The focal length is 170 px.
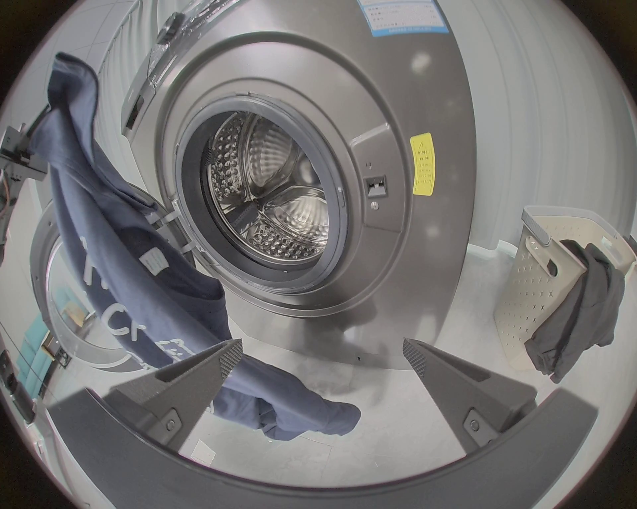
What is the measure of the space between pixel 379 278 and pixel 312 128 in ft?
0.631

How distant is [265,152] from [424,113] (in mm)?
492

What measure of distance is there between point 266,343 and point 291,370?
0.491ft

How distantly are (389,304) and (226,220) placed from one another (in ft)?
1.262

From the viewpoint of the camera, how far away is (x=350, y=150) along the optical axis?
0.490 ft

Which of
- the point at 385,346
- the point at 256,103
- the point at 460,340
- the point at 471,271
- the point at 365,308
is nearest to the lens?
the point at 256,103

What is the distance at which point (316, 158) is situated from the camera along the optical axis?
16.2cm

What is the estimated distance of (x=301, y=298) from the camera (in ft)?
1.002

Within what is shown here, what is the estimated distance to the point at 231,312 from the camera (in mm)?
489

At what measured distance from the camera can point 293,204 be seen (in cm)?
54.6

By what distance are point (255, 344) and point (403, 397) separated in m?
0.508

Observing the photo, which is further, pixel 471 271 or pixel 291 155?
pixel 471 271

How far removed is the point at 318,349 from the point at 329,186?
403 mm

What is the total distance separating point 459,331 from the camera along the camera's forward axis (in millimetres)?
402

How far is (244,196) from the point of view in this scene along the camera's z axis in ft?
1.841

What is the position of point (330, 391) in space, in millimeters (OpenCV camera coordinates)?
(31, 370, 385)

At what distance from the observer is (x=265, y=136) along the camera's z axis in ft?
1.470

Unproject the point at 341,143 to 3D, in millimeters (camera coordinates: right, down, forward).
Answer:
(21, -105, 148)

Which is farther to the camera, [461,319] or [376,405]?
[461,319]

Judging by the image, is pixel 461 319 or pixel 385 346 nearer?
pixel 385 346

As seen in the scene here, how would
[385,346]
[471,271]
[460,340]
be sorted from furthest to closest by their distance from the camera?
1. [471,271]
2. [460,340]
3. [385,346]

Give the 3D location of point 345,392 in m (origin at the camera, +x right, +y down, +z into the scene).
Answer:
(0.067, 0.366, 0.373)

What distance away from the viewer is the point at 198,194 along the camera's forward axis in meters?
0.300
